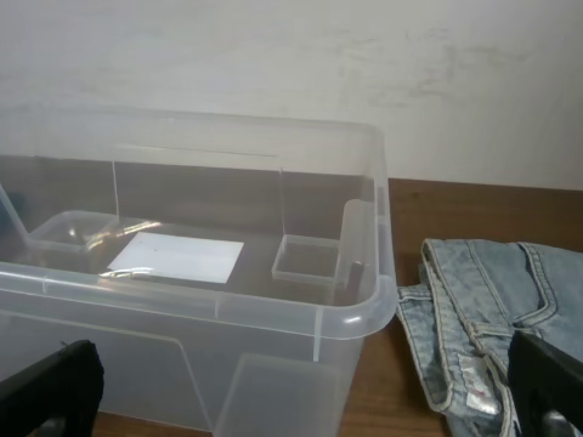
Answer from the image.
**Question:** How far in the gripper's pointing direction does the light jeans at 535,310 lie beyond the fingertips? Round it.
**Answer:** About 19 centimetres, forward only.

**Question:** What's the horizontal offset of the light jeans at 535,310 from the tool tip in this view? Round it.
**Answer:** Looks like 20 centimetres right.

